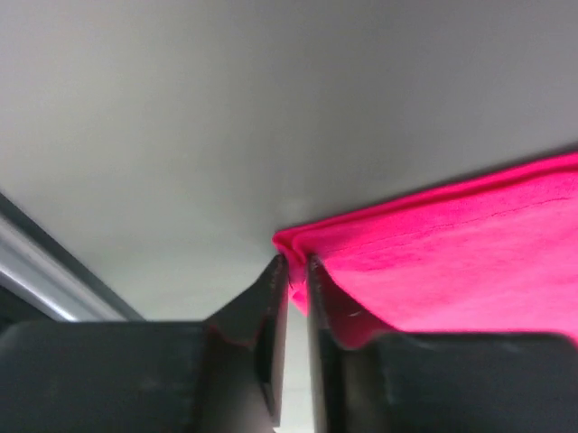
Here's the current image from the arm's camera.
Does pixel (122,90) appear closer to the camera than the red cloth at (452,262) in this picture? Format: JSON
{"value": true}
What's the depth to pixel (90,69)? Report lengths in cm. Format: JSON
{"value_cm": 9.4}
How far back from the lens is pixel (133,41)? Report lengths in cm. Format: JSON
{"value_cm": 8.8}
